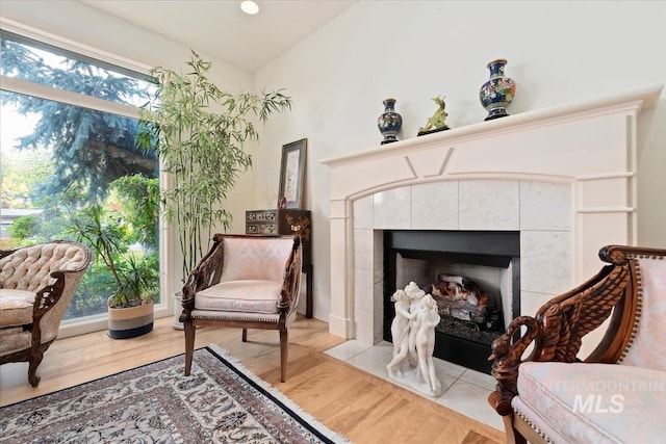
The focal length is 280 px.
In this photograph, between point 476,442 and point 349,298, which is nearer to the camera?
point 476,442

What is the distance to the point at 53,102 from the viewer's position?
234cm

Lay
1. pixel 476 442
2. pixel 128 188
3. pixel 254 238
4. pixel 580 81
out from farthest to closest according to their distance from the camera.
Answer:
1. pixel 128 188
2. pixel 254 238
3. pixel 580 81
4. pixel 476 442

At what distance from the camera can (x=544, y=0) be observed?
1.57m

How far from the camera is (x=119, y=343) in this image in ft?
7.17

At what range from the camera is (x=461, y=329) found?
188cm

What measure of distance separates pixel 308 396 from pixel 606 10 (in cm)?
249

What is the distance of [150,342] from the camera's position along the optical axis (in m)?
2.21

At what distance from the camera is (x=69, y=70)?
2.42 meters

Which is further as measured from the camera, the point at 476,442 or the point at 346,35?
the point at 346,35

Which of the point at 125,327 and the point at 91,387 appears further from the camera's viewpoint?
the point at 125,327

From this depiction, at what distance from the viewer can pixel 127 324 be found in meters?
2.28

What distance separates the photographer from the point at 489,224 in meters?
1.61

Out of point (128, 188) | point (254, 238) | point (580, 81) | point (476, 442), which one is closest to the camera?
point (476, 442)

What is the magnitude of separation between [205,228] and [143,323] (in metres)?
0.98

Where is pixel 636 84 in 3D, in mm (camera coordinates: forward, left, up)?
(1335, -1441, 652)

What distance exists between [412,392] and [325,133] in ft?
7.18

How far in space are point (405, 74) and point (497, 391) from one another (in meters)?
2.08

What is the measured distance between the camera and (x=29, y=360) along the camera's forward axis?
1602mm

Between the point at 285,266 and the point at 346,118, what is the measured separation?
1457mm

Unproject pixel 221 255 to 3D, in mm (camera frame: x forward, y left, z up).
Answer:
(2105, 838, -249)

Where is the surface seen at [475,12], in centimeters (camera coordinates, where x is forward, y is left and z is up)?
(181, -92, 135)

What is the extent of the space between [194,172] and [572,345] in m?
2.75
